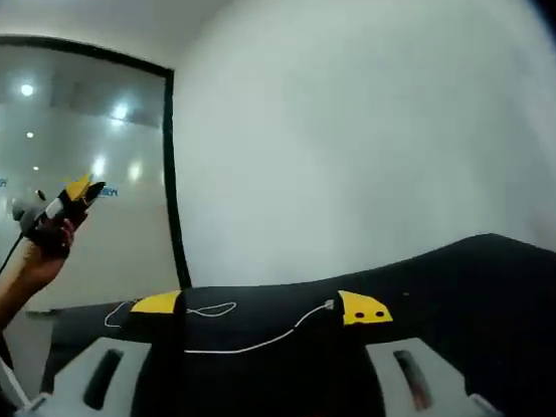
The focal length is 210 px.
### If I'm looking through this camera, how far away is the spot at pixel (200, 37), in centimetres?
106.9

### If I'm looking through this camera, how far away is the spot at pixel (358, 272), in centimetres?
54.2

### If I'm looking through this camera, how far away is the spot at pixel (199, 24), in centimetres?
107.0

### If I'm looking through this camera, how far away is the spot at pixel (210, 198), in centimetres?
91.2

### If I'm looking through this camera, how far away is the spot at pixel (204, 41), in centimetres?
102.8

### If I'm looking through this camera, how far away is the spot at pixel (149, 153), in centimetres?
103.8

